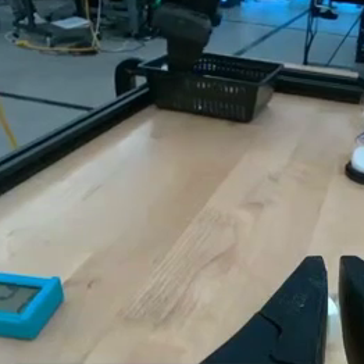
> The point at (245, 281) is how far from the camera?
0.30m
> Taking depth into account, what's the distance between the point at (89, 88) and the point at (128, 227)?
2.95m
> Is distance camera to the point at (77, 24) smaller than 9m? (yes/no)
yes
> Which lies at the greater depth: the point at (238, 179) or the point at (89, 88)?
the point at (89, 88)
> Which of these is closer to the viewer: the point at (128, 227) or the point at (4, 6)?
the point at (128, 227)
